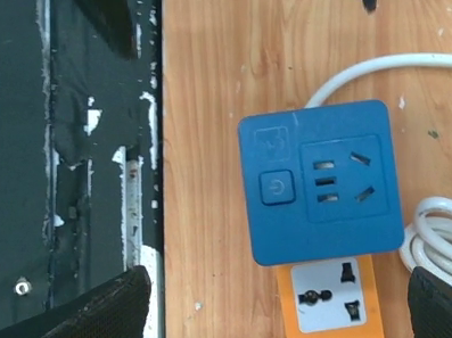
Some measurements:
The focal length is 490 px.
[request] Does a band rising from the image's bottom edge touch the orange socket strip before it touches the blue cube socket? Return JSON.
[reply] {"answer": "yes"}
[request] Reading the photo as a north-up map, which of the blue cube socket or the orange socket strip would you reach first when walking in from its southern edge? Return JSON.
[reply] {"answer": "the orange socket strip"}
